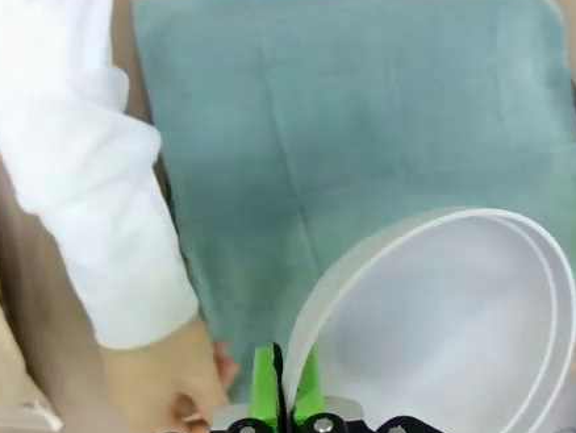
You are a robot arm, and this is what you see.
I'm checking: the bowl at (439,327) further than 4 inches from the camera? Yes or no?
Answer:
yes
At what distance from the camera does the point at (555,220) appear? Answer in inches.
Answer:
Roughly 17.8 inches from the viewpoint.
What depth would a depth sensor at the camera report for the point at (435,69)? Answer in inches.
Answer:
Somewhere near 17.0 inches.
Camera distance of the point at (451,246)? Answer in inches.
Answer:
6.2 inches from the camera.
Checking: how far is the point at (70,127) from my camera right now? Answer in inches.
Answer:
The point at (70,127) sits about 8.3 inches away.
